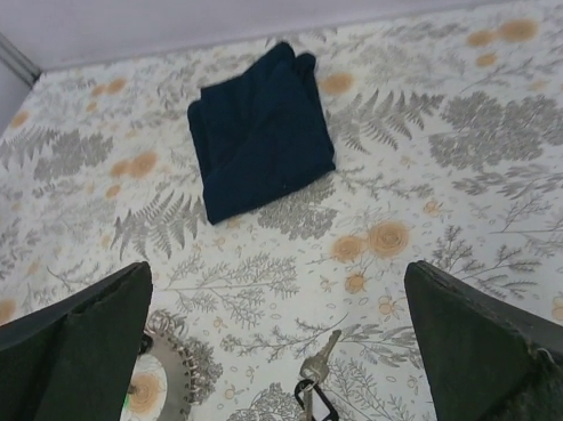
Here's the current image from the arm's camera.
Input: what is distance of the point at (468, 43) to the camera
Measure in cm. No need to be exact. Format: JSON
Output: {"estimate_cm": 53}
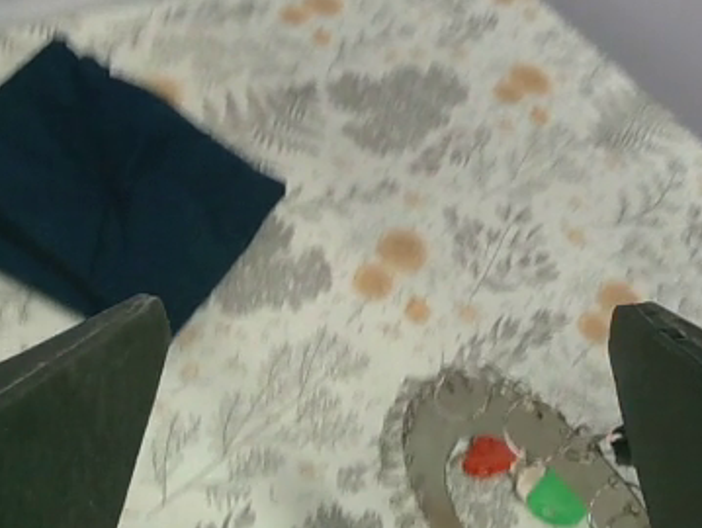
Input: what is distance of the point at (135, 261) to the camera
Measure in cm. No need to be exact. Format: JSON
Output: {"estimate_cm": 49}
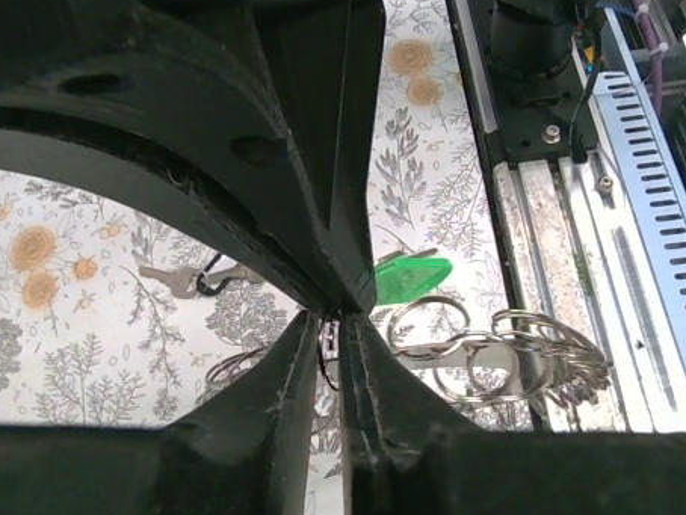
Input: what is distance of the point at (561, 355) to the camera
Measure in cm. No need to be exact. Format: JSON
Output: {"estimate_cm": 38}
